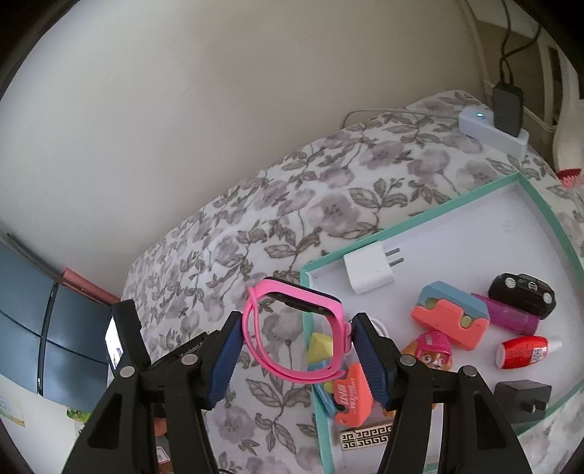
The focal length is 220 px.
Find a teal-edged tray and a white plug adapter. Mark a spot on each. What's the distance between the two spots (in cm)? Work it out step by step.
Teal-edged tray: at (412, 219), depth ≈ 19.9 cm
White plug adapter: at (371, 270), depth ≈ 20.2 cm
Gap across the image ≈ 6.8 cm
Depth gap = 20.2 − 19.9 = 0.3 cm
Total distance = √(gap across the image² + depth gap²) = √(6.8² + 0.3²) = 6.8 cm
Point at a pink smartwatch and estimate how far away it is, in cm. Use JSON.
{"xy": [296, 328], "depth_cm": 25.0}
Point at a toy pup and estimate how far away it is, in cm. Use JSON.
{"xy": [434, 350], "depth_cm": 13.1}
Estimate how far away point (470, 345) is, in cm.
12.6
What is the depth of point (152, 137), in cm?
40.0
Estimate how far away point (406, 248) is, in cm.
21.5
